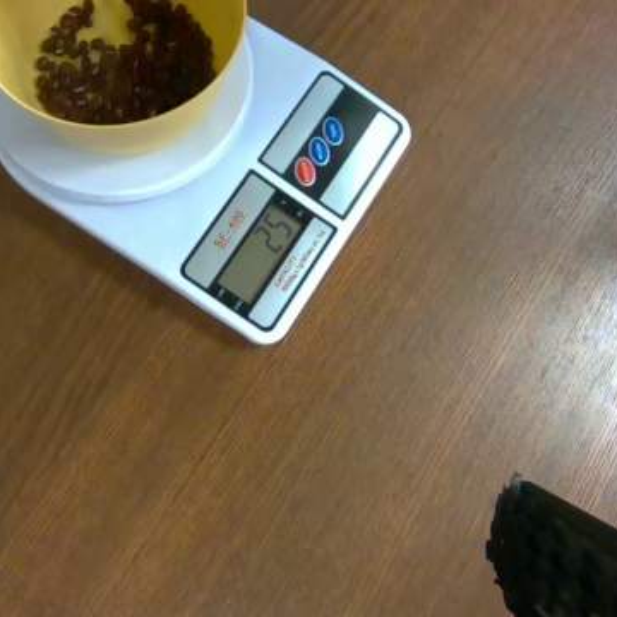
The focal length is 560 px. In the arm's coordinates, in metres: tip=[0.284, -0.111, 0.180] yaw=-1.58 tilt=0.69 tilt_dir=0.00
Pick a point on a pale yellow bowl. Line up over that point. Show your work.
Pale yellow bowl: pixel (0, 28)
Spot straight below the gripper: (242, 465)
Gap right in the image ≈ -0.111 m
Gap up in the image ≈ 0.190 m
Image right, in the arm's axes = (cos(yaw), sin(yaw)) = (cos(-1.58), sin(-1.58)) = (-0.009, -1.000)
Image up, in the arm's axes = (-sin(yaw), cos(yaw)) = (1.000, -0.009)
Move = gap right × image right + gap up × image up = -0.111 × (-0.009, -1.000) + 0.190 × (1.000, -0.009) = (0.191, 0.109) m
New position = tip + move = (0.284, -0.111) + (0.191, 0.109) = (0.475, -0.002) m
Distance to move = √(0.191² + 0.109²) = 0.220 m
Lined up before the move (within 0.02 m)? 0.220 ≥ 0.02, so no
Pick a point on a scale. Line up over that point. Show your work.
Scale: pixel (230, 211)
Spot straight below the gripper: (242, 465)
Gap right in the image ≈ -0.008 m
Gap up in the image ≈ 0.127 m
Image right, in the arm's axes = (cos(yaw), sin(yaw)) = (cos(-1.58), sin(-1.58)) = (-0.009, -1.000)
Image up, in the arm's axes = (-sin(yaw), cos(yaw)) = (1.000, -0.009)
Move = gap right × image right + gap up × image up = -0.008 × (-0.009, -1.000) + 0.127 × (1.000, -0.009) = (0.127, 0.007) m
New position = tip + move = (0.284, -0.111) + (0.127, 0.007) = (0.411, -0.104) m
Distance to move = √(0.127² + 0.007²) = 0.127 m
Lined up before the move (within 0.02 m)? 0.127 ≥ 0.02, so no
